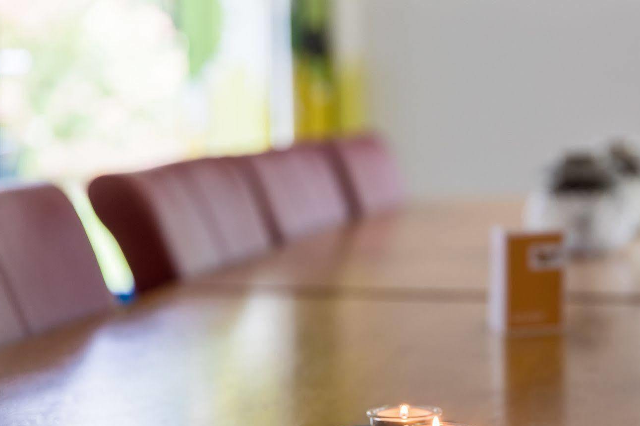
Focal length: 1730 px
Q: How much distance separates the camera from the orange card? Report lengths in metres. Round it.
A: 1.9 meters
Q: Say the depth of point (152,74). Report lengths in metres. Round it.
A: 4.2 meters
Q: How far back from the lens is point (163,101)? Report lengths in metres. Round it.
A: 4.3 meters
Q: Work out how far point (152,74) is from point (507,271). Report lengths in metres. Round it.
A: 2.5 meters
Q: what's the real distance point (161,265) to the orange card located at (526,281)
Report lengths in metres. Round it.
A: 0.6 meters
